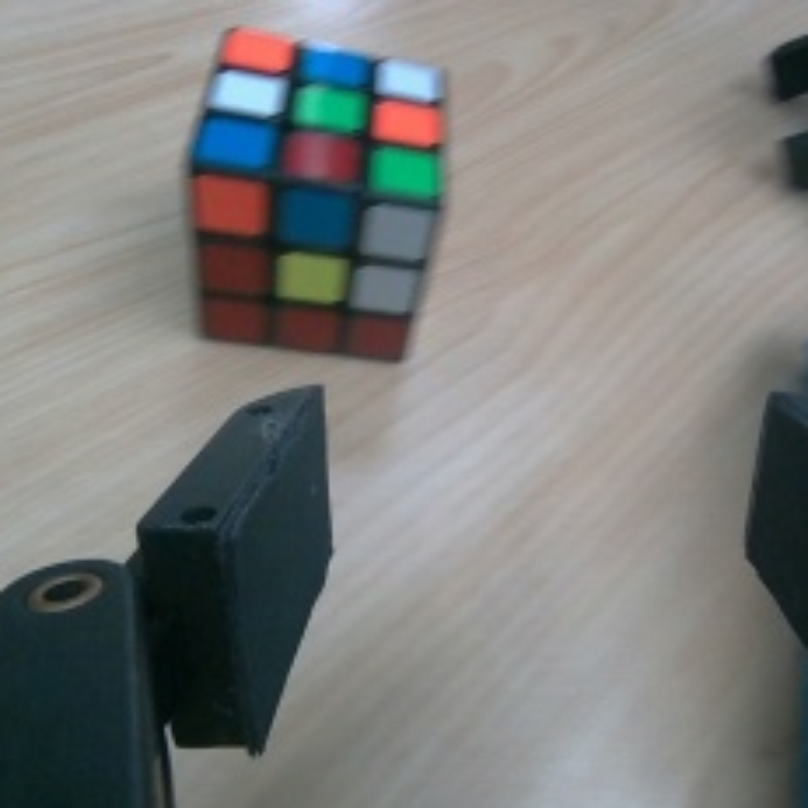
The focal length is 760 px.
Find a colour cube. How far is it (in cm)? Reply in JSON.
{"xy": [316, 159], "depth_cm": 16.7}
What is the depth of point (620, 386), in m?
0.23
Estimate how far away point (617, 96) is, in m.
0.33
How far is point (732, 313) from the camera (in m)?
0.26
